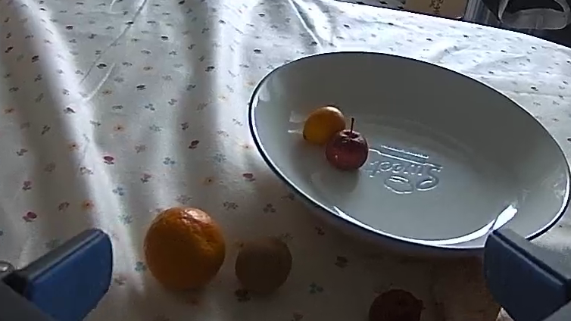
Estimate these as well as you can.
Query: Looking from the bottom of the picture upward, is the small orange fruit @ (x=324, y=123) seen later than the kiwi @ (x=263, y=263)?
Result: yes
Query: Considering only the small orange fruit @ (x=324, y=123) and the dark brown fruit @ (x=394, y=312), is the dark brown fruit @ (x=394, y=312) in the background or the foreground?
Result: the foreground
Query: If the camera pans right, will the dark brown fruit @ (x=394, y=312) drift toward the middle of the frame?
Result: yes
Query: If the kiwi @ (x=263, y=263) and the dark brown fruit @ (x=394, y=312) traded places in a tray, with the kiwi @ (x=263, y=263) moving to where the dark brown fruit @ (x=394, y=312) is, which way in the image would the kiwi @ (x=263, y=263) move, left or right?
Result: right
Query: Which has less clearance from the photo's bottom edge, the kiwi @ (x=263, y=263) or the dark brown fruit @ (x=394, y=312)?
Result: the dark brown fruit
